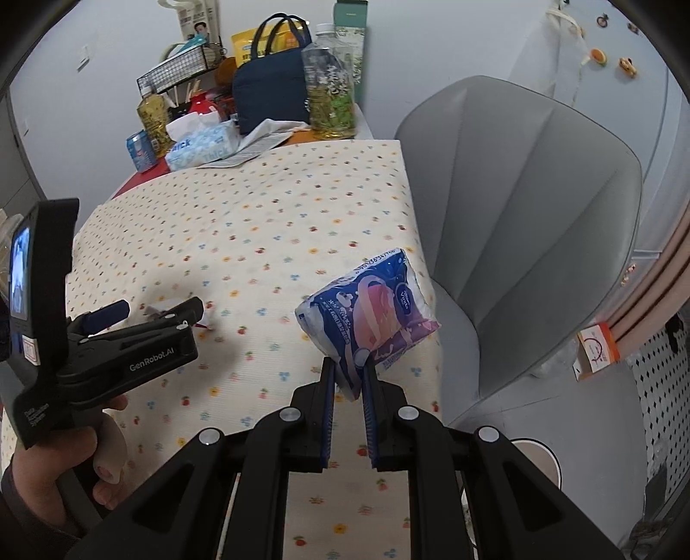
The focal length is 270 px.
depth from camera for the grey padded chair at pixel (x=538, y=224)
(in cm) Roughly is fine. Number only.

32

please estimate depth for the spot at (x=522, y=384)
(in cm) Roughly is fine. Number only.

81

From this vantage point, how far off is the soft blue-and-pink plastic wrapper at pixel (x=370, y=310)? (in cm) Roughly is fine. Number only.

13

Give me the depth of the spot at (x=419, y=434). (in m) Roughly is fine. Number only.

0.07

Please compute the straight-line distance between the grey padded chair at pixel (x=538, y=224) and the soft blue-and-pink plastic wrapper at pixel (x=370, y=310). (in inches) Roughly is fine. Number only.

14

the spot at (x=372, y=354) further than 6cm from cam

Yes

